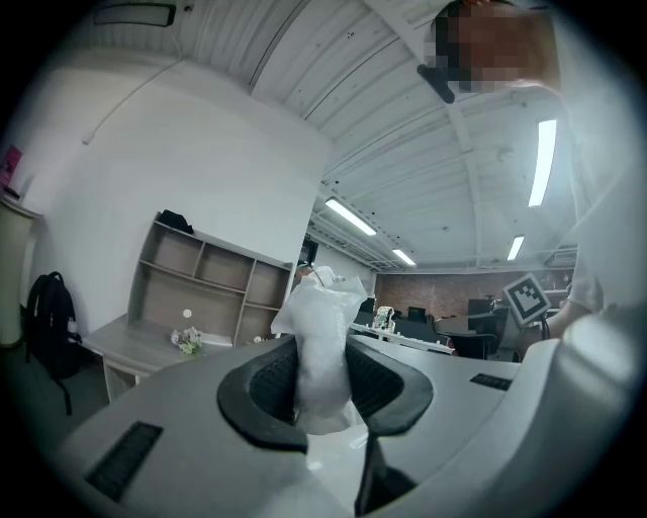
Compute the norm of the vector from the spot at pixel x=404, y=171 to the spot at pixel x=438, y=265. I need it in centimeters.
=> ~386.8 cm
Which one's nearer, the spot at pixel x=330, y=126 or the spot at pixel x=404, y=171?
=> the spot at pixel x=330, y=126
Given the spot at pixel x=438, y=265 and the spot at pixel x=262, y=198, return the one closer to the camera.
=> the spot at pixel x=262, y=198
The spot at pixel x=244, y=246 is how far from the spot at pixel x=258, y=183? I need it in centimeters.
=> ~48.0 cm
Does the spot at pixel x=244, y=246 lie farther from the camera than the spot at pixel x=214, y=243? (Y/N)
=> Y
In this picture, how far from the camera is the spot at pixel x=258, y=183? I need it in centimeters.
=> ~100.2 cm
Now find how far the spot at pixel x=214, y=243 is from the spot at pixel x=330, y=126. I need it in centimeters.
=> ~169.7 cm
